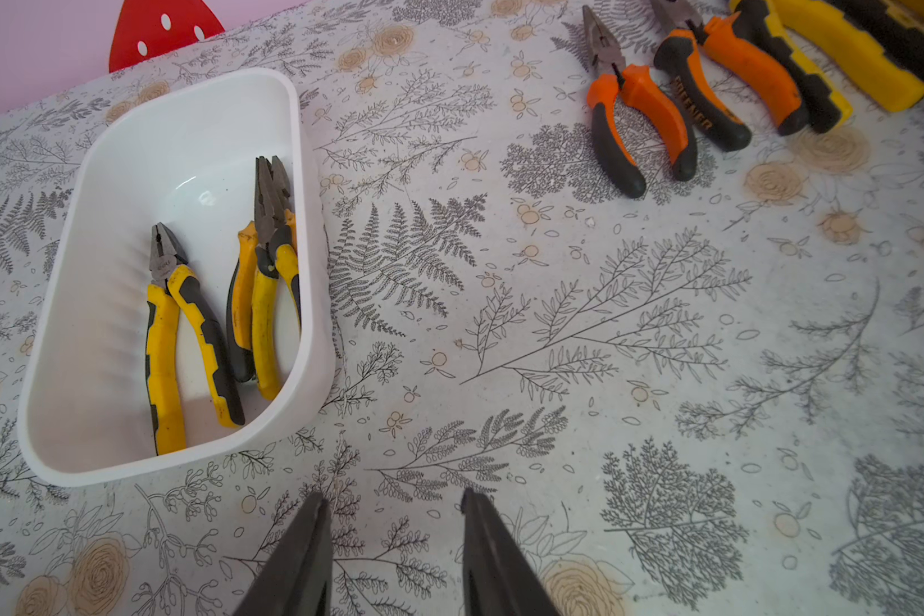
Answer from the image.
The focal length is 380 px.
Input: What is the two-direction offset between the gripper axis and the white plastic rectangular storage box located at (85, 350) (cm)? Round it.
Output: Left 19 centimeters; down 4 centimeters
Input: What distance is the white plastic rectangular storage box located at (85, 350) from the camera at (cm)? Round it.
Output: About 23 centimeters
